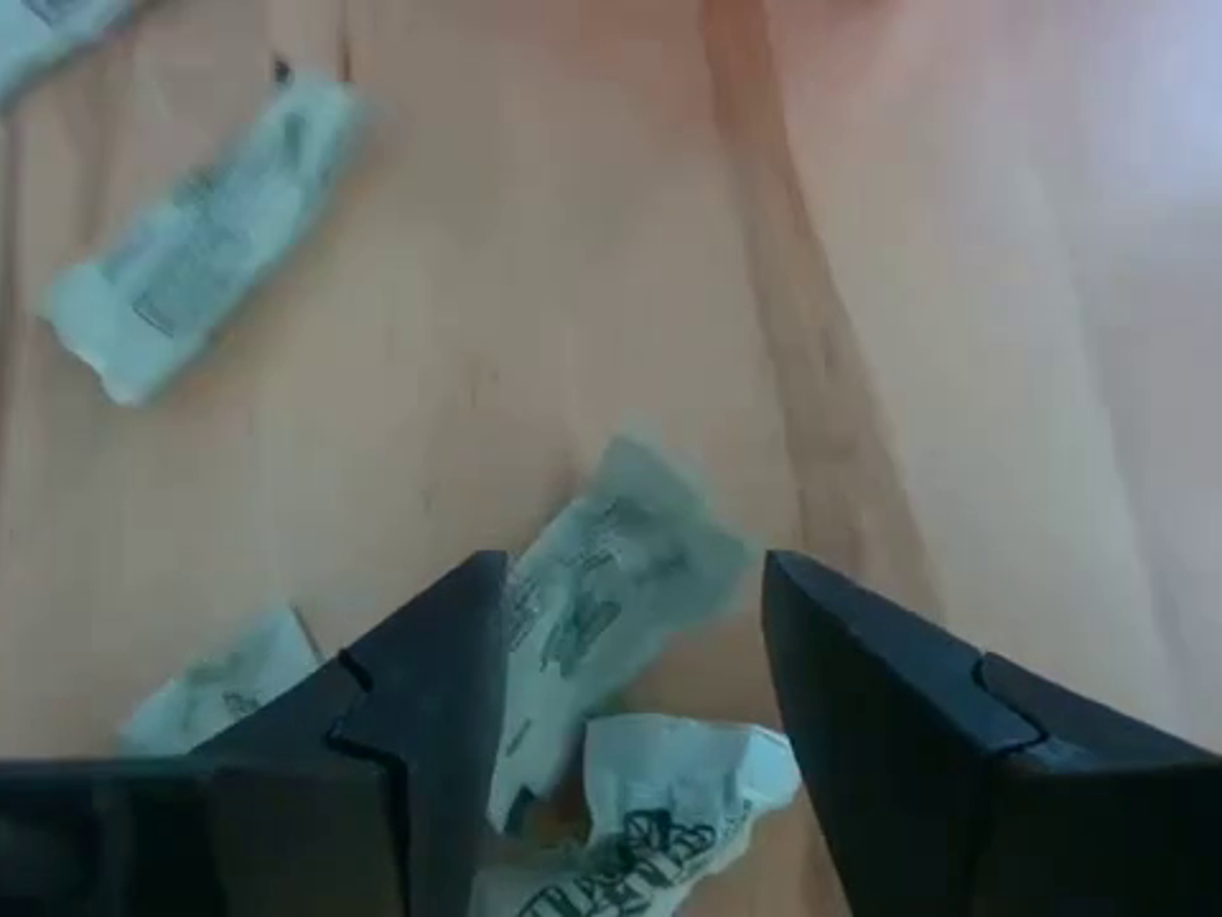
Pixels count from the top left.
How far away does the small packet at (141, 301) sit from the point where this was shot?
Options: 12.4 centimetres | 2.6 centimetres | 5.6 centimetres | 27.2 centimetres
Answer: 12.4 centimetres
